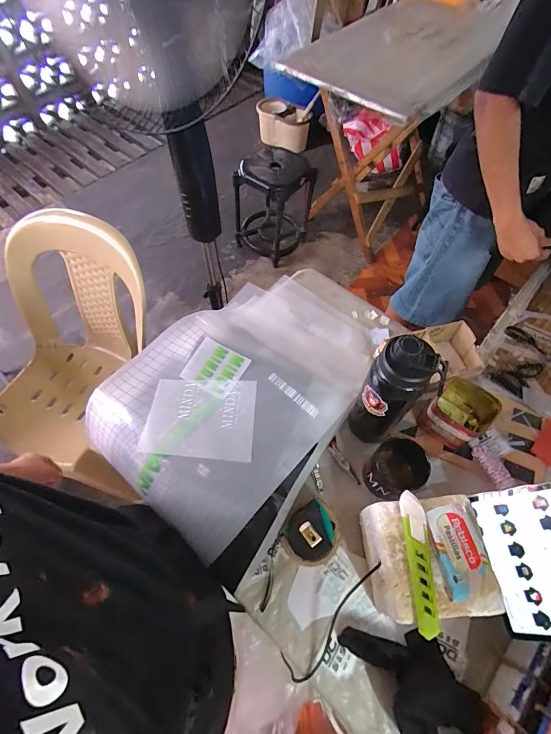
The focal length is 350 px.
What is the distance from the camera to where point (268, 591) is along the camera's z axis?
521 millimetres

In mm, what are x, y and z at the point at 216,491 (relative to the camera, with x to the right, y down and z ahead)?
(-87, 185, 513)

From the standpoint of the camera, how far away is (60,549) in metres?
0.264

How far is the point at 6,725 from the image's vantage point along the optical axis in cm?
15.5

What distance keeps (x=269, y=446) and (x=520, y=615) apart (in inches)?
14.64

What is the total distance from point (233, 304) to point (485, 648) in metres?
0.726

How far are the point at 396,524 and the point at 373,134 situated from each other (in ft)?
8.168

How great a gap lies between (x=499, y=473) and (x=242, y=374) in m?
0.461

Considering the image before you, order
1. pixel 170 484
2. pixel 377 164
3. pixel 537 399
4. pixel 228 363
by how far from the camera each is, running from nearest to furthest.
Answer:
1. pixel 170 484
2. pixel 228 363
3. pixel 537 399
4. pixel 377 164

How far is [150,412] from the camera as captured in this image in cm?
56.3

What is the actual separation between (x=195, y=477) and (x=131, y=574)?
0.664 feet

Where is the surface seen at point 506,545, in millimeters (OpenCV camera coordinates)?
(299, 232, 449)

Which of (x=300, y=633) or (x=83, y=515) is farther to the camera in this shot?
(x=300, y=633)

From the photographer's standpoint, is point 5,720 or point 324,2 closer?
point 5,720

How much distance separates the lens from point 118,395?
0.572 meters

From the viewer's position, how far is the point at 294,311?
0.778 m

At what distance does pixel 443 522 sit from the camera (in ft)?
1.498

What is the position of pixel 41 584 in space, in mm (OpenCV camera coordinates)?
(-155, 144, 229)

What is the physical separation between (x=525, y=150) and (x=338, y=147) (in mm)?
909

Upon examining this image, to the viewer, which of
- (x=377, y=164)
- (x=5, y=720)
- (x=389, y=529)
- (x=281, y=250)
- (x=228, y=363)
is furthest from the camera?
(x=377, y=164)

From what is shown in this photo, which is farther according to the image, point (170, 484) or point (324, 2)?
point (324, 2)

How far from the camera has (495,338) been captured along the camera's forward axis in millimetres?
787

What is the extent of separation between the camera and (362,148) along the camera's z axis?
230.8cm
